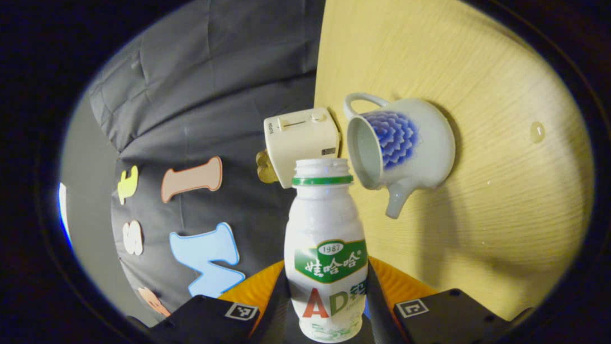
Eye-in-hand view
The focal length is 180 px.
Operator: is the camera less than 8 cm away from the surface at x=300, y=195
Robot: no
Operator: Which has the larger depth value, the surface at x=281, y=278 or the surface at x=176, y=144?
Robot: surface at x=176, y=144
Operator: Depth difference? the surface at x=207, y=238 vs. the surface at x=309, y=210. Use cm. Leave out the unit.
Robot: 40.5
